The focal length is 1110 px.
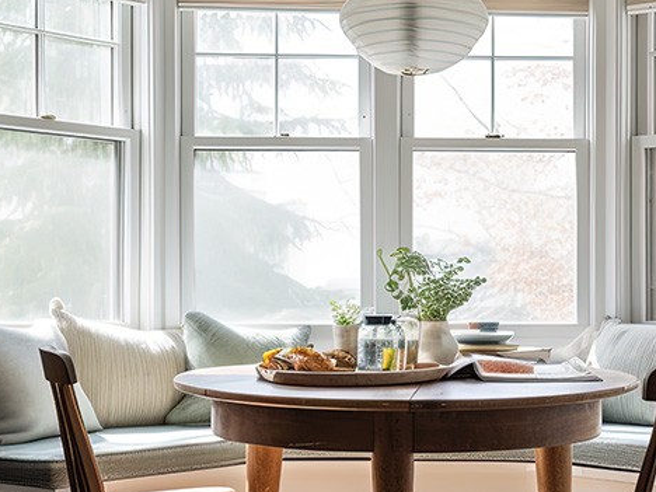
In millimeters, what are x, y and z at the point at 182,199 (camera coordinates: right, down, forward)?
(-583, -186, 4517)

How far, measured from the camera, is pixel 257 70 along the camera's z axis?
4555mm

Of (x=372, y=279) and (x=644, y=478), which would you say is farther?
(x=372, y=279)

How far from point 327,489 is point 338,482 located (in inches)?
1.9

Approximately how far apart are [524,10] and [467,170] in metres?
0.68

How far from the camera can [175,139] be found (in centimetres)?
450

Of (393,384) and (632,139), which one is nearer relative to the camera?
(393,384)

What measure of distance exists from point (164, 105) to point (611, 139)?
1.80 metres

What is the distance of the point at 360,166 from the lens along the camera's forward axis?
4.51 meters

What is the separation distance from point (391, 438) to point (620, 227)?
2177 millimetres

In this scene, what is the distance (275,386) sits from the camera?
2829 millimetres

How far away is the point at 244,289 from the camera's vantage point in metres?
4.53

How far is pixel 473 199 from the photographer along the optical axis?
4.53 m

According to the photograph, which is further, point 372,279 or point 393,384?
point 372,279

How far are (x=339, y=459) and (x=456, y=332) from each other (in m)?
0.63

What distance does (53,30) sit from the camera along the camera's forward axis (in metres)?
4.27

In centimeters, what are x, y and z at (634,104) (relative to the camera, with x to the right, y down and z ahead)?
(123, -57, 443)

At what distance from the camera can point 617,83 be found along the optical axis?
14.4ft

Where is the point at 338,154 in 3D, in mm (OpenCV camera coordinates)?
(43, -372, 4545)

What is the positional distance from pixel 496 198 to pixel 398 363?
1.70m

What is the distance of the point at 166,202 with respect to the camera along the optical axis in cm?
449
